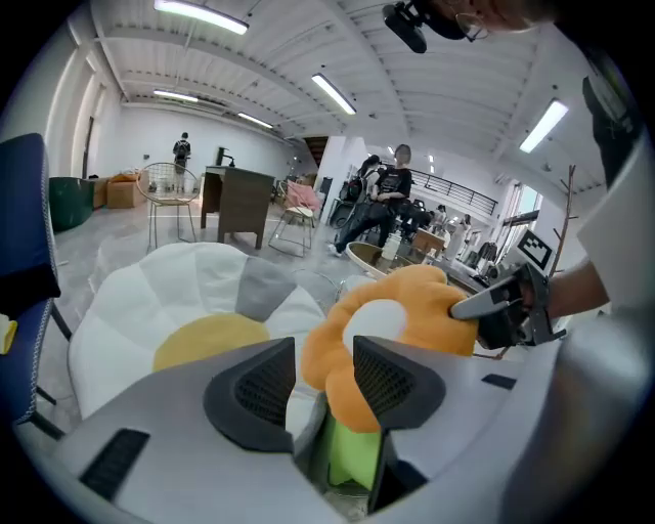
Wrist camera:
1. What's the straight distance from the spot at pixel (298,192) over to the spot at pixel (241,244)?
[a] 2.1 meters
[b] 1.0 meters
[a] 2.1 meters
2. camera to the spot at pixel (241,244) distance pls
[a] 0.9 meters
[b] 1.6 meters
[b] 1.6 meters
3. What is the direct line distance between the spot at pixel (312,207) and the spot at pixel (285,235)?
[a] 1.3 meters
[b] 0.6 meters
[a] 1.3 meters
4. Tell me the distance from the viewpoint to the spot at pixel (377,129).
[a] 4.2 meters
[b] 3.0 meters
[b] 3.0 meters
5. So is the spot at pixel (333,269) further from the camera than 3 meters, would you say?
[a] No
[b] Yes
[a] No
